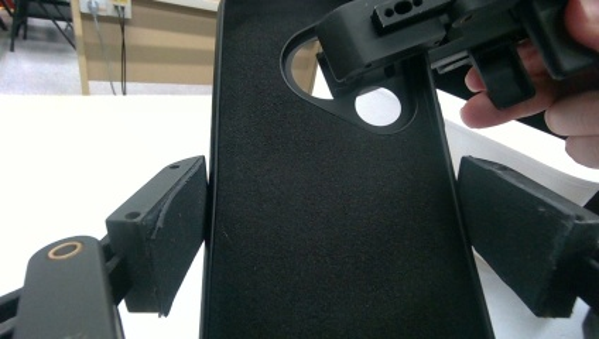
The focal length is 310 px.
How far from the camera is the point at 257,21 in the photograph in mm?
119

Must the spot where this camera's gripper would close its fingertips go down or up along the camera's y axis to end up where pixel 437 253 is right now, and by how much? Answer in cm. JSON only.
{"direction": "down", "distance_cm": 2.1}

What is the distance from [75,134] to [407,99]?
0.30m

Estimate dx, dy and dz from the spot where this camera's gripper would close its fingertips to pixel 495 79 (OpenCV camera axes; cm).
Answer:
(8.2, -4.4, 3.1)

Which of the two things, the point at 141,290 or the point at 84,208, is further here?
the point at 84,208

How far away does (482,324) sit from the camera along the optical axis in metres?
0.08

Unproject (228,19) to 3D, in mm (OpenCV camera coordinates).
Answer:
(-28, -58, 118)

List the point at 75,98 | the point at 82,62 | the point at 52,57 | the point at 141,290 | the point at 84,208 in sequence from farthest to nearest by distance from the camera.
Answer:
1. the point at 52,57
2. the point at 82,62
3. the point at 75,98
4. the point at 84,208
5. the point at 141,290

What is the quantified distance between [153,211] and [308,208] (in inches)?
1.70

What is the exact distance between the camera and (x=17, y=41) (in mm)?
2120

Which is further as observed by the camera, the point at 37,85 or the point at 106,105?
the point at 37,85

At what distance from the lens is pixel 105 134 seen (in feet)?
0.96

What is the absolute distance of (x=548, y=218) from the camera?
2.40 inches

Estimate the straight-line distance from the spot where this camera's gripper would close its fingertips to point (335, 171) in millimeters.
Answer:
15

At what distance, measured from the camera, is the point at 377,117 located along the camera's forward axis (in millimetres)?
291

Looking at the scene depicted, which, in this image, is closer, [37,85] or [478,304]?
[478,304]

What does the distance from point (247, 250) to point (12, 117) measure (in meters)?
0.33

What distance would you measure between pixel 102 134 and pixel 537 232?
13.14 inches

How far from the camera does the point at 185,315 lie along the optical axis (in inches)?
6.31

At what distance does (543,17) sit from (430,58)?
0.134 feet

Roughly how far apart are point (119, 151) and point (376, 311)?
271 mm

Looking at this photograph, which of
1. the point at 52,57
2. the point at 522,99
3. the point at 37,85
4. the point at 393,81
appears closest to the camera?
the point at 393,81

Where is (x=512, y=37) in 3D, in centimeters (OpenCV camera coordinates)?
(9.5, -5.9, 13.6)

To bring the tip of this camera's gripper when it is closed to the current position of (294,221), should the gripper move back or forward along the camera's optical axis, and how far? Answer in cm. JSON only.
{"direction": "back", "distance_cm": 2.2}

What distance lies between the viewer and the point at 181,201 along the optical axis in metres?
0.07

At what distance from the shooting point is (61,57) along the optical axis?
206.2 cm

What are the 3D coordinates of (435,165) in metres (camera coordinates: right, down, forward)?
(0.042, -0.001, 0.095)
